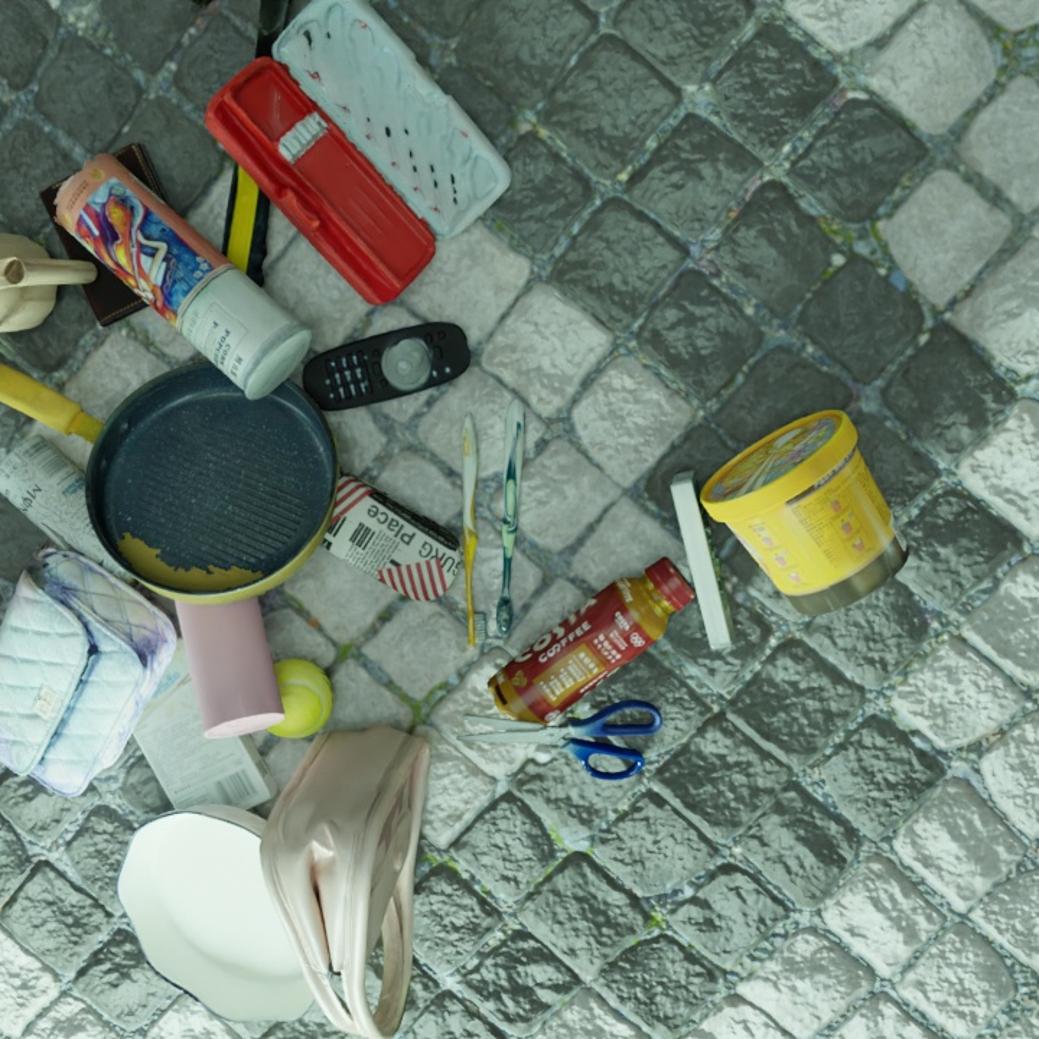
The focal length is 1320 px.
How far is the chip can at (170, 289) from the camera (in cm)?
101.6
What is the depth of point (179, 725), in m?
1.115
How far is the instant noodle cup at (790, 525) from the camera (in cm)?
97.1
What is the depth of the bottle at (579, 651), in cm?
103.9
